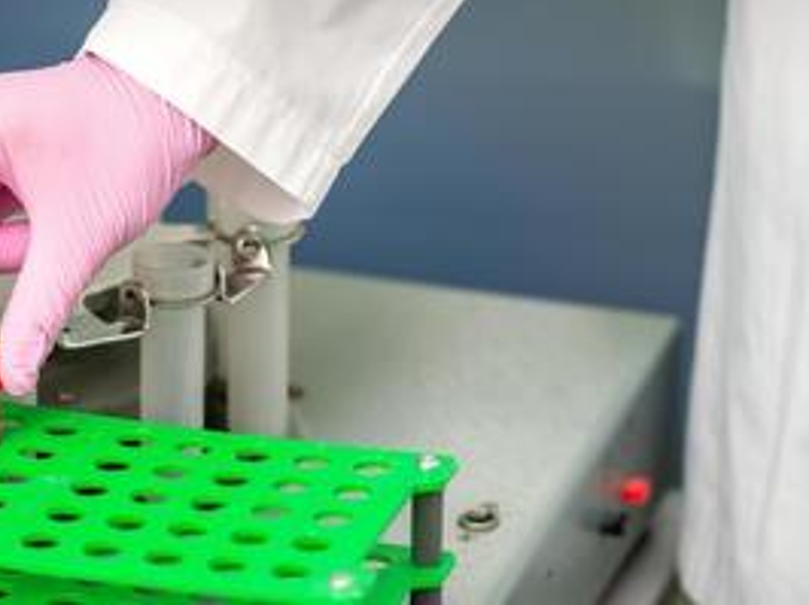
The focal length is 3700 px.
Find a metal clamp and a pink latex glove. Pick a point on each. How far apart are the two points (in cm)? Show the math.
Metal clamp: pixel (247, 259), depth ≈ 146.6 cm
Pink latex glove: pixel (41, 174), depth ≈ 137.4 cm
Gap across the image ≈ 8.3 cm
Depth gap = 146.6 - 137.4 = 9.2 cm
Distance = sqrt(gap across the image^2 + depth gap^2) = sqrt(8.3^2 + 9.2^2) = 12.4 cm
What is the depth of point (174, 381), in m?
1.448
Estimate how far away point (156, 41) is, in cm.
137.1
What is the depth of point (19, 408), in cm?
138.1
